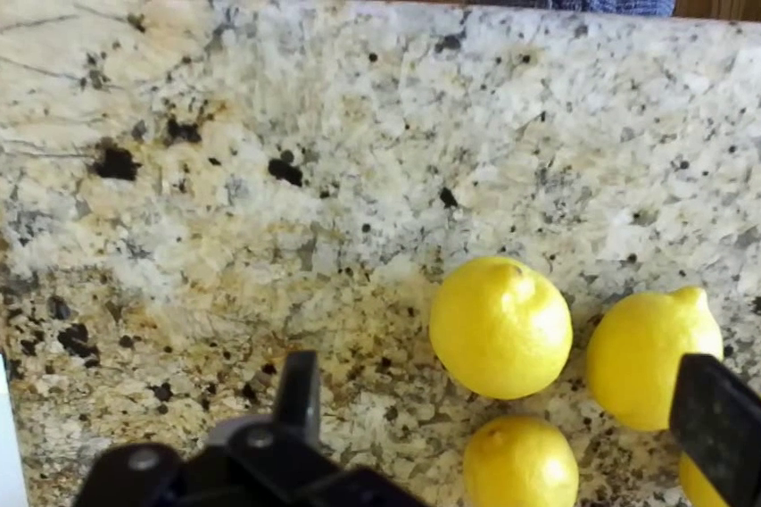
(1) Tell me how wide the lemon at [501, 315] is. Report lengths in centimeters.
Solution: 6.4 cm.
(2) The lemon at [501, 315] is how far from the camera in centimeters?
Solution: 27.9 cm.
